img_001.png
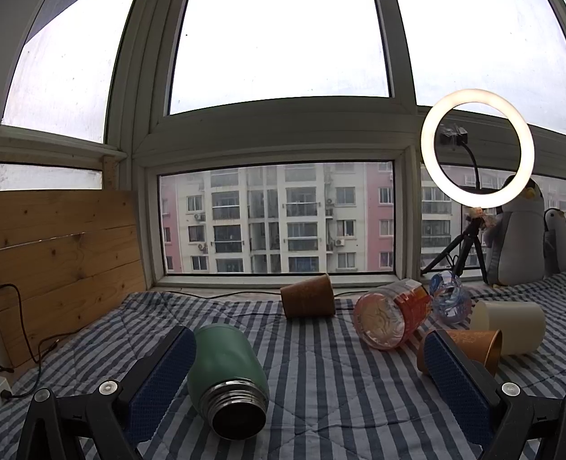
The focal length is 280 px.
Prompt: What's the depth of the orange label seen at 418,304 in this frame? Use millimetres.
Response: In camera coordinates, the orange label seen at 418,304 has a depth of 332 mm.

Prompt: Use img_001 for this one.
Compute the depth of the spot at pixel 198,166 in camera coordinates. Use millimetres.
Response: Judging by eye, the spot at pixel 198,166 is 680 mm from the camera.

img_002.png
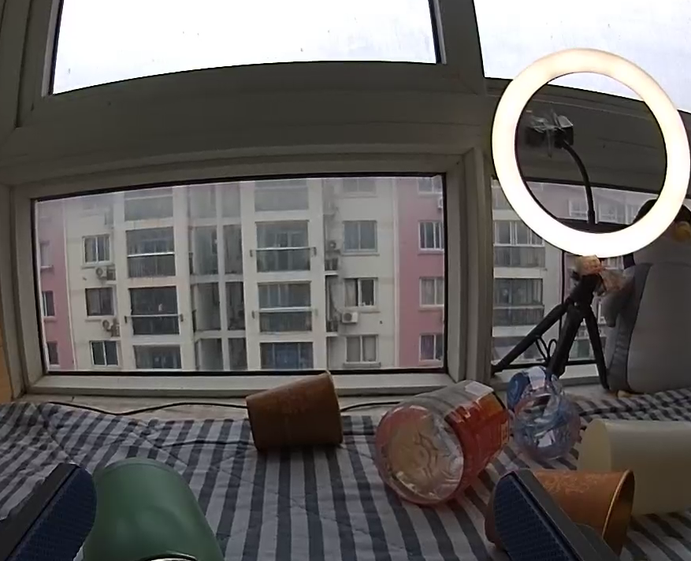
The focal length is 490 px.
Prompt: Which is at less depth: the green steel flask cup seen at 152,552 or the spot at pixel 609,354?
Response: Comparing the green steel flask cup seen at 152,552 with the spot at pixel 609,354, the nearer to the camera is the green steel flask cup seen at 152,552.

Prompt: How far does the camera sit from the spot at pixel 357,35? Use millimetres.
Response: The camera sees the spot at pixel 357,35 at a depth of 629 mm.

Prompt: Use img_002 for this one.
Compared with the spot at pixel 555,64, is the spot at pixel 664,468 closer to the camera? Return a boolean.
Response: True

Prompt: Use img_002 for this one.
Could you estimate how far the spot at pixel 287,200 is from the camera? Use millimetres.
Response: The distance from the camera to the spot at pixel 287,200 is 672 mm.

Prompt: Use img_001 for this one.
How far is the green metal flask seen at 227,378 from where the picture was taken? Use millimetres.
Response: The green metal flask seen at 227,378 has a depth from the camera of 199 mm.

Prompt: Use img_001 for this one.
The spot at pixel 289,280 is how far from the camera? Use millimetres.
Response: The range from the camera to the spot at pixel 289,280 is 673 mm.

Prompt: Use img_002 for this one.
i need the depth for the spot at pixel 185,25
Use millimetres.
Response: The camera's distance to the spot at pixel 185,25 comes out to 614 mm.

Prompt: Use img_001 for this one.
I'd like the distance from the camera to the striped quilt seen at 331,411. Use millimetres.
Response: The striped quilt seen at 331,411 is at a depth of 221 mm.

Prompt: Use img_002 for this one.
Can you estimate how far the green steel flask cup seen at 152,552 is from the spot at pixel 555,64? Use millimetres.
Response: The green steel flask cup seen at 152,552 lies at a distance from the spot at pixel 555,64 of about 597 mm.

